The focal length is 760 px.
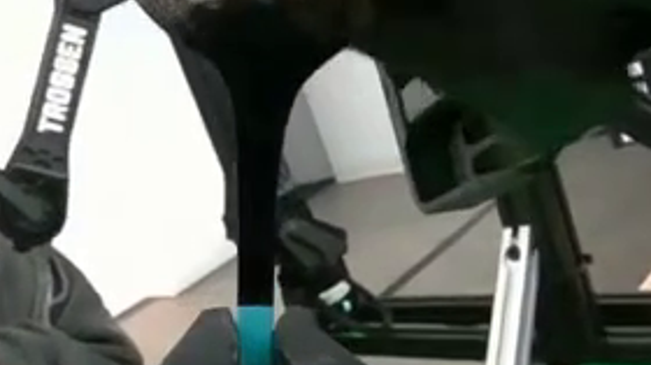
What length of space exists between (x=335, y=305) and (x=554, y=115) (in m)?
0.613

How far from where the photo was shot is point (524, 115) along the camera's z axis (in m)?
0.118

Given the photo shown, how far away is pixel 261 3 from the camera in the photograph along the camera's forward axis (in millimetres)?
86

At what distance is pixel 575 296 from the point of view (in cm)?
53.4

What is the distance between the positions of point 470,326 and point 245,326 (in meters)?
0.595

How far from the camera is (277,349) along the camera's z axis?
90mm

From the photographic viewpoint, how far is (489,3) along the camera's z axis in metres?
0.100

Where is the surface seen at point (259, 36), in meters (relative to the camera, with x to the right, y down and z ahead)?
(-0.008, -0.017, 0.087)

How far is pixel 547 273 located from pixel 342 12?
473 mm

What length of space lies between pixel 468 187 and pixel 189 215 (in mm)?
3374

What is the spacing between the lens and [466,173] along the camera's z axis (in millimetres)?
194

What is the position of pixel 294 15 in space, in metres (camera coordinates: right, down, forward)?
(-0.004, -0.019, 0.087)

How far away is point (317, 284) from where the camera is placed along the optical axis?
0.718 meters

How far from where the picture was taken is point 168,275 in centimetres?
340.1

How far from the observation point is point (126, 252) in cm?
329.1

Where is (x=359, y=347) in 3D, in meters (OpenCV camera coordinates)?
(0.029, 0.154, 0.706)
